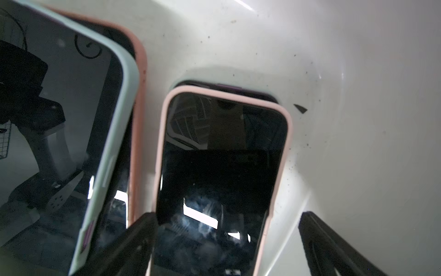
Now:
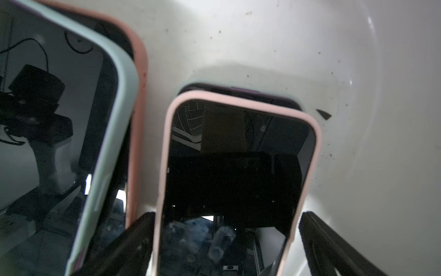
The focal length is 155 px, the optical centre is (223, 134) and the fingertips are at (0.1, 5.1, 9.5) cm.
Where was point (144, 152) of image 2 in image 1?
[142, 141]
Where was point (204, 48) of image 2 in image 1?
[196, 50]
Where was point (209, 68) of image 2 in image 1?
[199, 68]
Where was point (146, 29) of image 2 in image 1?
[146, 34]
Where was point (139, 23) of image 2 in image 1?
[140, 29]
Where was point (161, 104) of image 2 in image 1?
[158, 99]
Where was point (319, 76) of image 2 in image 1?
[295, 75]
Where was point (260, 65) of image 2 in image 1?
[244, 66]
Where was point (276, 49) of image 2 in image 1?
[258, 52]
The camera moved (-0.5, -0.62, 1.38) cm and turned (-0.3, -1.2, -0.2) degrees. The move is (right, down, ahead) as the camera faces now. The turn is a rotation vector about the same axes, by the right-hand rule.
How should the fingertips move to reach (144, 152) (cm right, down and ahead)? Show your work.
Match in image 1: (142, 141)
Lens distortion: small
Corrected for the turn = (142, 141) rotated by (0.3, 1.2, 0.2) degrees = (146, 140)
Shift in y = 140 − 152 = -12 px
Pixels from centre = 140 − 134 = 6 px
Depth = (focal length × move down − pixels from centre × move ahead) ÷ shift = (155 × (-0.62) − 6 × 1.38) ÷ (-12) = (-96.1 − 8.28) ÷ (-12) = -104.38 ÷ (-12) = 8.7 cm
Right of the camera = (x − centre x) × depth ÷ focal length = (144 − 223) × 8.7 ÷ 155 = -4.4 cm
Down from the camera = (y − centre y) × depth ÷ focal length = (152 − 134) × 8.7 ÷ 155 = 1.0 cm
From the fingertips = (right, down, depth) − fingertips = (-4.4, 1.0, 8.7) − (0.1, 5.1, 9.5) = (-4.5, -4.1, -0.8) cm
Between the fingers? no
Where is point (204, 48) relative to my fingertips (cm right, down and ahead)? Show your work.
Match in image 1: (196, 50)
Lens distortion: small
Corrected for the turn = (196, 50) rotated by (0.3, 1.2, 0.2) degrees = (200, 49)
Shift in x = 200 − 204 = -4 px, too small to triangulate
Depth ≈ 8.2 cm
Right of the camera ≈ -1.0 cm
Down from the camera ≈ -4.3 cm
From the fingertips = (right, down, depth) − fingertips = (-1.0, -4.3, 8.2) − (0.1, 5.1, 9.5) = (-1.1, -9.4, -1.3) cm
Between the fingers? no
